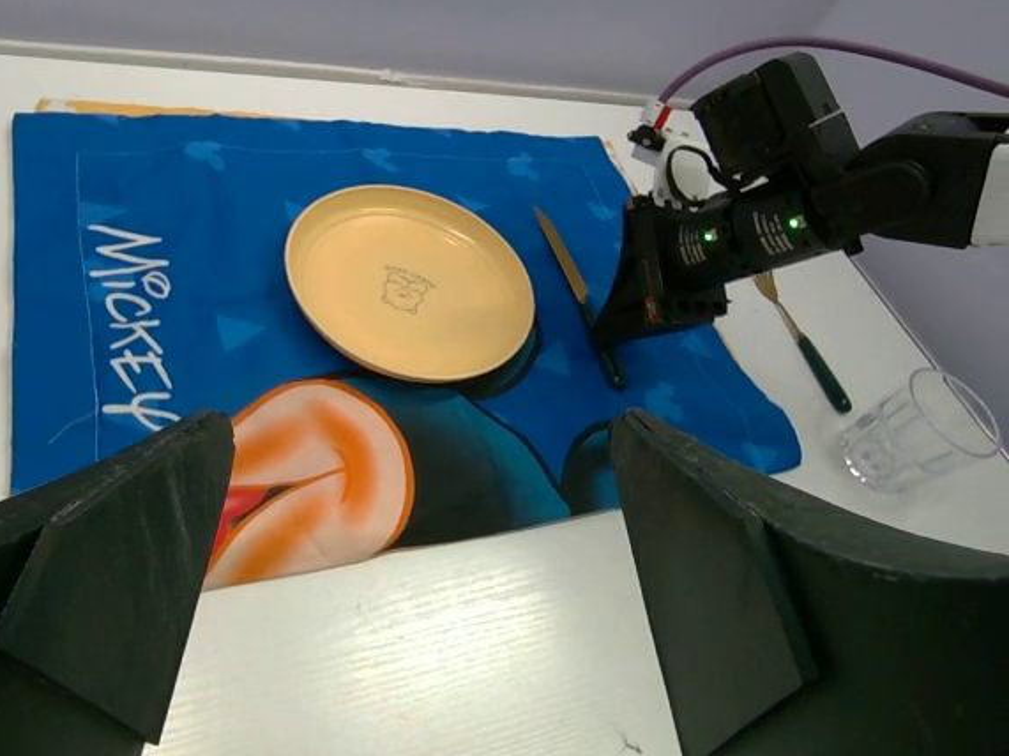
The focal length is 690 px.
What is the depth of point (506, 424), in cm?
50.8
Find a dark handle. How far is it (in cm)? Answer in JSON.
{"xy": [819, 366], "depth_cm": 65.9}
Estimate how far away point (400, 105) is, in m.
0.706
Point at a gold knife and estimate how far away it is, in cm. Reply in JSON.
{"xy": [614, 375], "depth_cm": 56.2}
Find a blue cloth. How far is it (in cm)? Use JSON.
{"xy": [163, 212], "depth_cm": 52.2}
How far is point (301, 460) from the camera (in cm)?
44.1
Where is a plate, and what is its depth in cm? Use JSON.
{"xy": [402, 278], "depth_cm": 55.9}
